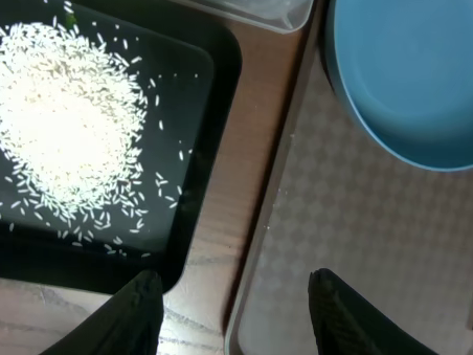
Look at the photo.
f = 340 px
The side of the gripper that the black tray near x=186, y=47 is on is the left.
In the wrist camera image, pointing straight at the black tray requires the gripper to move up.
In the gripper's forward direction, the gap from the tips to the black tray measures 18.6 centimeters.
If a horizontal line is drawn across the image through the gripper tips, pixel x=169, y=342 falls below it.
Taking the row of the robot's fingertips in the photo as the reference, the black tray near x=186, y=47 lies above it.
